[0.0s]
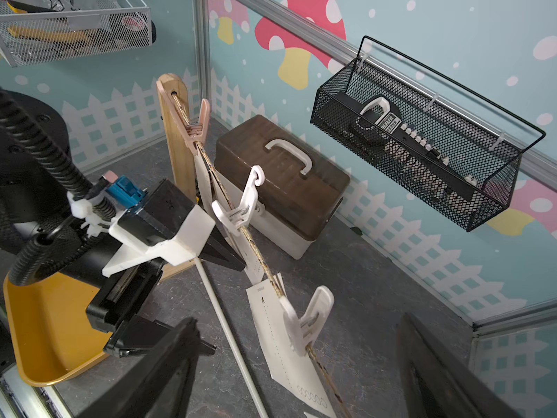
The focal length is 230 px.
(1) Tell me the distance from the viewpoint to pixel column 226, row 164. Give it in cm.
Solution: The distance from the camera to pixel column 226, row 164 is 58.2 cm.
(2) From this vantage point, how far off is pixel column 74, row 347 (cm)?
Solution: Pixel column 74, row 347 sits 48.3 cm from the camera.
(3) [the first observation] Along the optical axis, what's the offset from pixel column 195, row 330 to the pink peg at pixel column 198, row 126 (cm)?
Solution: The front-to-back separation from pixel column 195, row 330 back to the pink peg at pixel column 198, row 126 is 13.7 cm.
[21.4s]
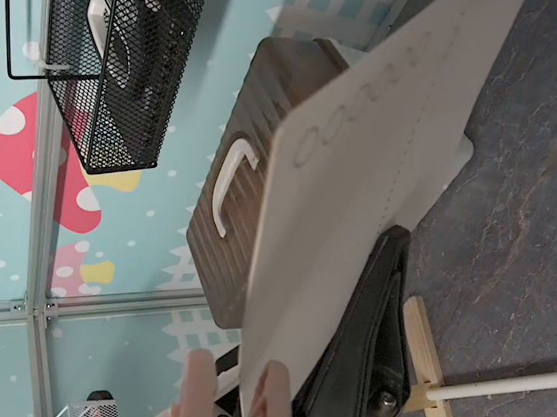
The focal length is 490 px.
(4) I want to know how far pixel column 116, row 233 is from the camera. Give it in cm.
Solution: From where the picture was taken, pixel column 116, row 233 is about 86.6 cm away.
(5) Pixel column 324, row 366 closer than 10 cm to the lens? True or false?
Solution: False.
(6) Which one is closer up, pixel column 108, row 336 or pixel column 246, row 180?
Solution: Out of pixel column 108, row 336 and pixel column 246, row 180, closest to the camera is pixel column 246, row 180.
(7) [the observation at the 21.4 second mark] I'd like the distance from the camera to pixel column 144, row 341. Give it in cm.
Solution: Judging by eye, pixel column 144, row 341 is 100.3 cm from the camera.
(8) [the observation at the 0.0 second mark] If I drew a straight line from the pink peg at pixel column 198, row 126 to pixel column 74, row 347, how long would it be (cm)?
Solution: The distance separating the pink peg at pixel column 198, row 126 and pixel column 74, row 347 is roughly 51.4 cm.
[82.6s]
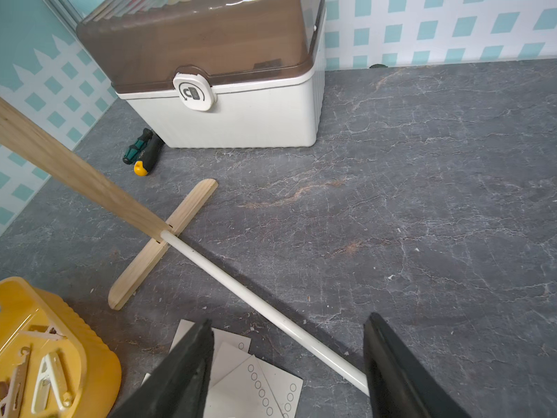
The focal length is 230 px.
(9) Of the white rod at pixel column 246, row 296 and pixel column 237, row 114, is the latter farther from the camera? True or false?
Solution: True.
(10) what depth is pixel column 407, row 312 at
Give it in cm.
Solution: From where the picture was taken, pixel column 407, row 312 is about 25.6 cm away.
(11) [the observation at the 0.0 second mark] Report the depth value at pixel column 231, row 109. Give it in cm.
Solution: Measured from the camera, pixel column 231, row 109 is 91.0 cm away.
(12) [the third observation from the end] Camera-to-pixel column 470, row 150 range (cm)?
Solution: In camera coordinates, pixel column 470, row 150 has a depth of 42.4 cm.
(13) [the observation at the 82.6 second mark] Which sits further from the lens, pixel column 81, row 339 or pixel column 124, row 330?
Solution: Between pixel column 124, row 330 and pixel column 81, row 339, the one lying at greater depth is pixel column 124, row 330.
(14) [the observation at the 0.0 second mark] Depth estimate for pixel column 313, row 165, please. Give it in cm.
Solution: Pixel column 313, row 165 has a depth from the camera of 58.1 cm.
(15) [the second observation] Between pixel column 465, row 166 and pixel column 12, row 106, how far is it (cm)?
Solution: The distance of pixel column 12, row 106 from pixel column 465, row 166 is about 56.3 cm.
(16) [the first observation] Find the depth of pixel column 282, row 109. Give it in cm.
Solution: Pixel column 282, row 109 has a depth from the camera of 74.9 cm.
